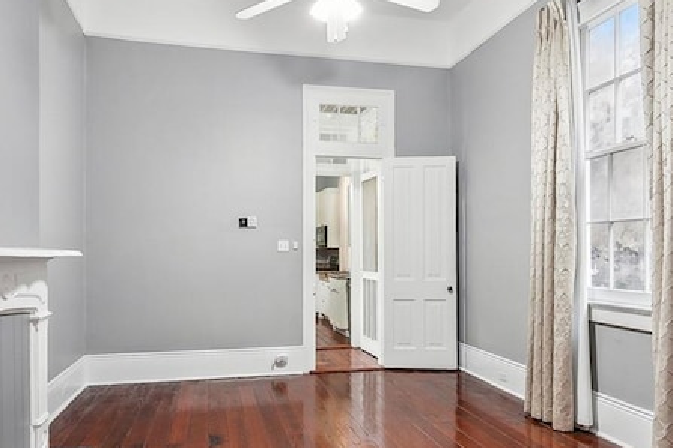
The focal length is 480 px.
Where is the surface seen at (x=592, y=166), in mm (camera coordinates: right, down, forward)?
(1731, -386, 3397)

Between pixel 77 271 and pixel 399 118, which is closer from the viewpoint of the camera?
pixel 77 271

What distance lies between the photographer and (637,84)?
121 inches

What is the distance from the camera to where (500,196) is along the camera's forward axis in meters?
4.31

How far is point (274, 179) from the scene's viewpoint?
461cm

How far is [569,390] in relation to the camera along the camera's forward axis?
312 centimetres

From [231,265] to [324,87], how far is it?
195 cm

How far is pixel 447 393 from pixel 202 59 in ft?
12.0

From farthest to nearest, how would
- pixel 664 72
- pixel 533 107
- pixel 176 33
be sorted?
pixel 176 33, pixel 533 107, pixel 664 72

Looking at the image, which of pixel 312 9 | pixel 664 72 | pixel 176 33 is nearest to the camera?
pixel 664 72

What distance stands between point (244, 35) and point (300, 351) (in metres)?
3.02

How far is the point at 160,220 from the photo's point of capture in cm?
431

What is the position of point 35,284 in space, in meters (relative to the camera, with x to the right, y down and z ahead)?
(-1.62, 0.33, 2.50)

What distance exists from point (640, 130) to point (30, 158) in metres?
3.51

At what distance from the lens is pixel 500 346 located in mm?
4205

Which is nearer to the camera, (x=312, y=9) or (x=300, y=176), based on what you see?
(x=312, y=9)

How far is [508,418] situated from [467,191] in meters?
2.22

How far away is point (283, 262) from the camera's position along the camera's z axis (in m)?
4.58

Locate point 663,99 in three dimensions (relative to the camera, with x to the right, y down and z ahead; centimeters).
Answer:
(164, -62, 256)

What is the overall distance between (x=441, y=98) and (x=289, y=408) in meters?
3.43

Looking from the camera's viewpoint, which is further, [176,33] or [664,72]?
[176,33]

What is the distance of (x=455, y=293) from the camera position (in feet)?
15.8

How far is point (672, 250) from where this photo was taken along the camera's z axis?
95.2 inches
